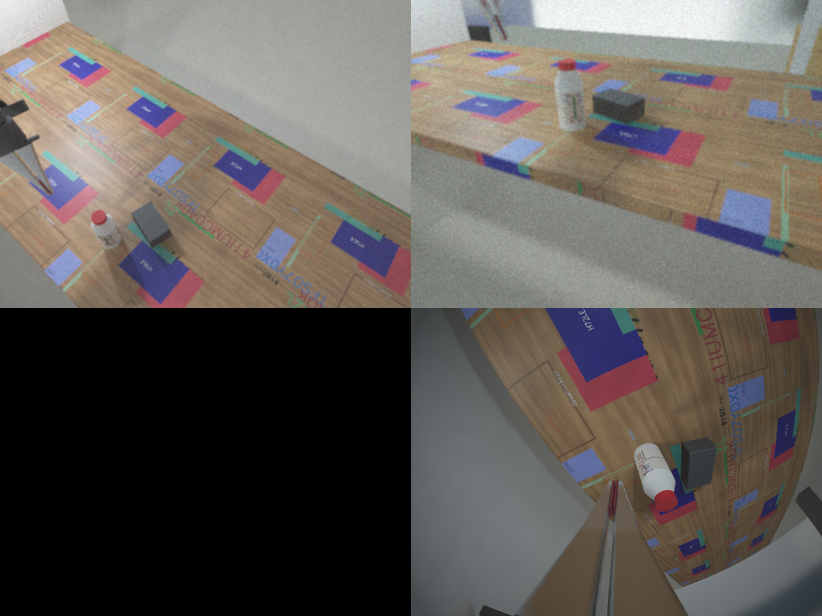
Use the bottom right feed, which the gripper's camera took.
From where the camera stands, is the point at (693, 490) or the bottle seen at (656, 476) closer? the bottle seen at (656, 476)
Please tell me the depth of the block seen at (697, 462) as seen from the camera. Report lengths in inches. 12.1 in
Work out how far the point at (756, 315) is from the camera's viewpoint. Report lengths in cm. 18.1 cm
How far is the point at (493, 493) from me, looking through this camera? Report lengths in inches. 17.9 in
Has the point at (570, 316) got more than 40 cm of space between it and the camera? no
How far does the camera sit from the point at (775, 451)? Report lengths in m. 0.365 m
